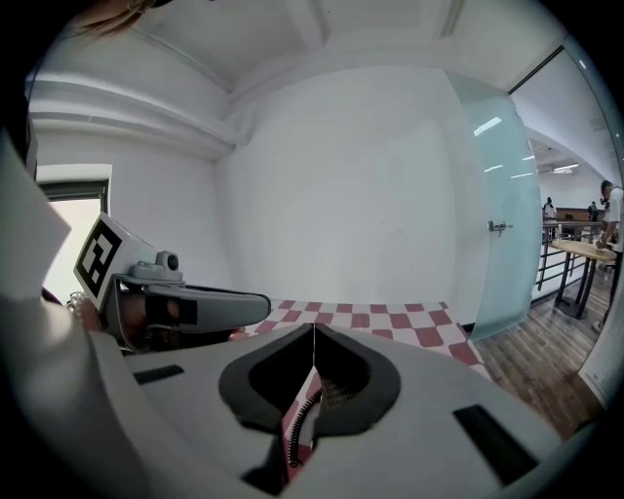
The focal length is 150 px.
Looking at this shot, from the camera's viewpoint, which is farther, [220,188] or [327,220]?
[220,188]

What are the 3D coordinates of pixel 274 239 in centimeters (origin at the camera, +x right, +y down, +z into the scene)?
(-35.1, -9.9, 127.7)

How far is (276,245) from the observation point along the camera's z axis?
1.285 meters

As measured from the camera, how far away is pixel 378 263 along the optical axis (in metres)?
1.063

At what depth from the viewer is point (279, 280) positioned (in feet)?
4.436

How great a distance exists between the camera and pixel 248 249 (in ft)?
4.560

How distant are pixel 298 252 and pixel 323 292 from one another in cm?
40.4

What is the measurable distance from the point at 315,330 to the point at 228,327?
0.071 meters

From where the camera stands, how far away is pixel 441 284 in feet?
3.074

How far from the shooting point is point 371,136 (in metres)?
0.876

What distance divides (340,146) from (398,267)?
3.301 ft

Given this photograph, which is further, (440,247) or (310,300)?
(310,300)

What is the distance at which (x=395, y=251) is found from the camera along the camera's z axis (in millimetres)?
1011

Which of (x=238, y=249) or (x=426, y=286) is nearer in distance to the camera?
(x=426, y=286)

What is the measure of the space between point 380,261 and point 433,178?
0.727 metres

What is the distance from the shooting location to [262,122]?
107.3 cm

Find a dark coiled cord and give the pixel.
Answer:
[297, 430]

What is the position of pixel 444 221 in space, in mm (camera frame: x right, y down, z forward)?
(942, -208, 854)
